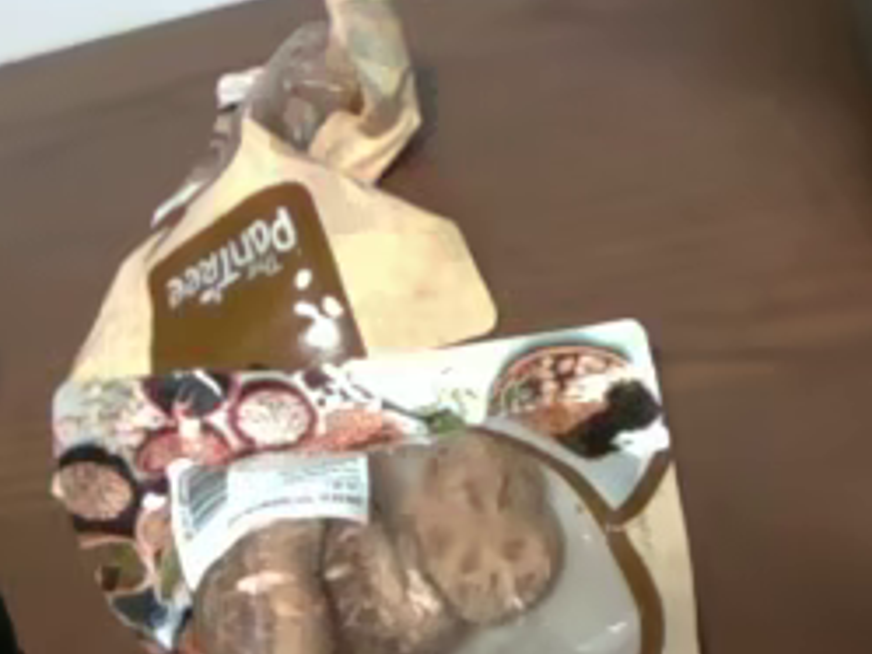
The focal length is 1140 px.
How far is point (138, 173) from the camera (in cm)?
51.5
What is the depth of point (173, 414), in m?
0.29
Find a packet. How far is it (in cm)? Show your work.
Position in the image: (414, 568)
Edges: (169, 648), (691, 596)
Size in pixels = √((691 − 169)² + (648 − 596)²) = 525 px
True size ≈ 12.1 cm
Distance from the camera = focal length × true size / size in pixels = 1140 × 12.1 / 525 = 26.3 cm
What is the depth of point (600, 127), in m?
0.45
